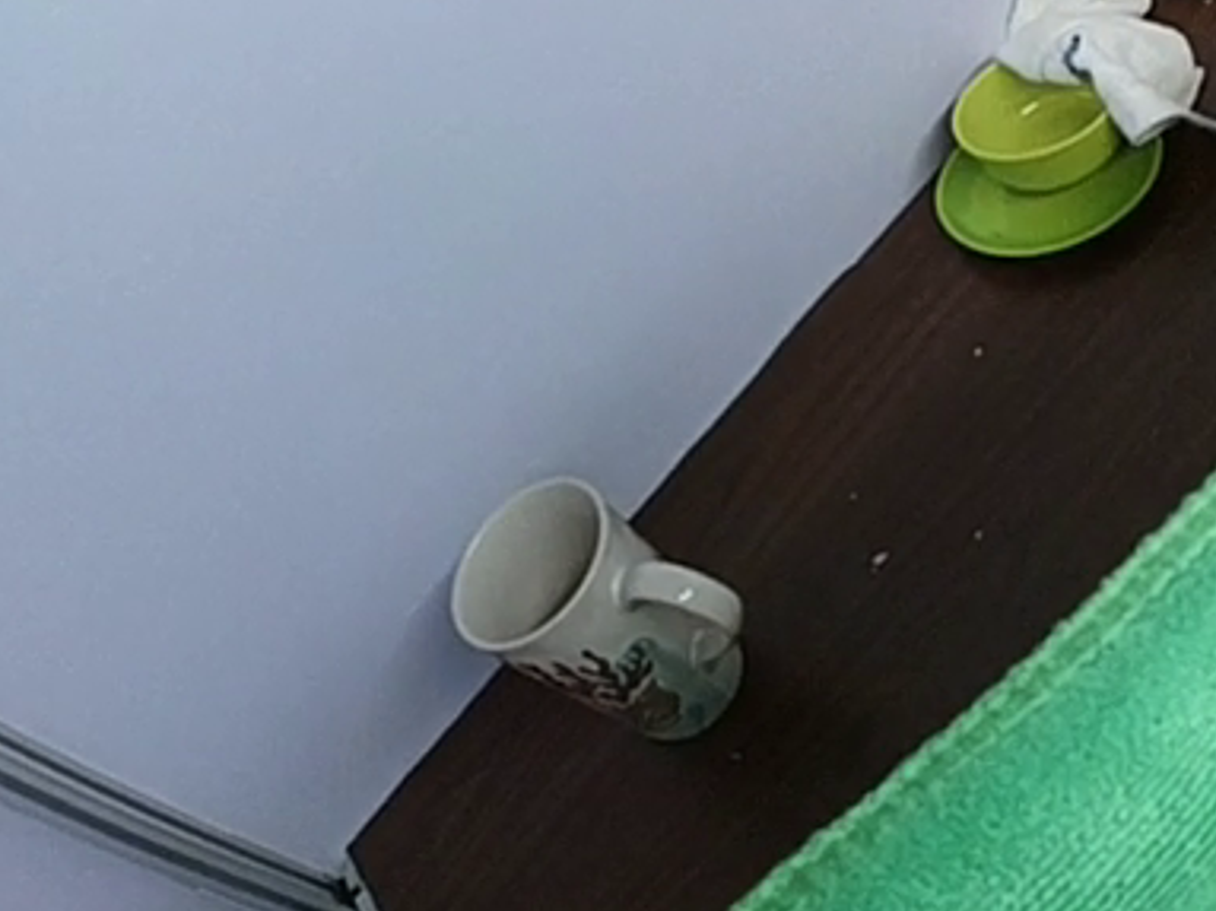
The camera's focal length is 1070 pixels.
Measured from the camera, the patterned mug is 48.4 centimetres away.
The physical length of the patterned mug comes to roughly 15.3 centimetres.
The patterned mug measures 8.1 centimetres across.
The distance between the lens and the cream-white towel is 57.7 centimetres.
